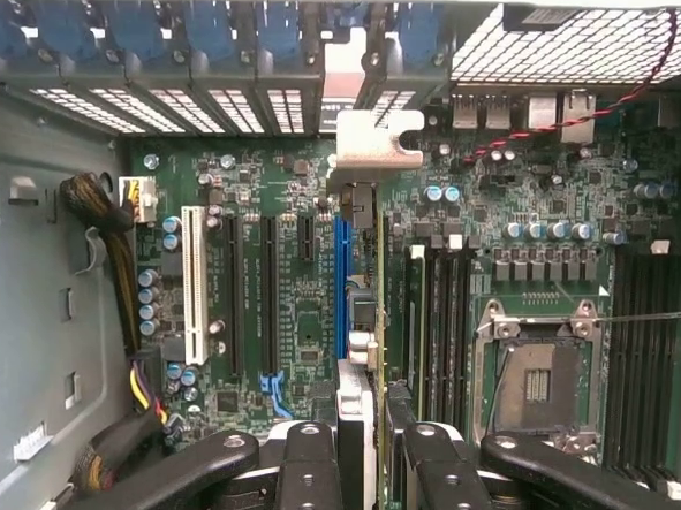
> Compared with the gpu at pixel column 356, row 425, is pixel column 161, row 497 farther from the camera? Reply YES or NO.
NO.
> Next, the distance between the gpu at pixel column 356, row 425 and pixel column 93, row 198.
138 mm
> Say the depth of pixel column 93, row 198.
Depth: 180 mm.
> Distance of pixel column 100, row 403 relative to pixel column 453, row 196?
~212 mm
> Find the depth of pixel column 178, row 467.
That's 88 mm.
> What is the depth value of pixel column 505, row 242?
About 261 mm.
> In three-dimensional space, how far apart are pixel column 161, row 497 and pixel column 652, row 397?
About 296 mm apart.
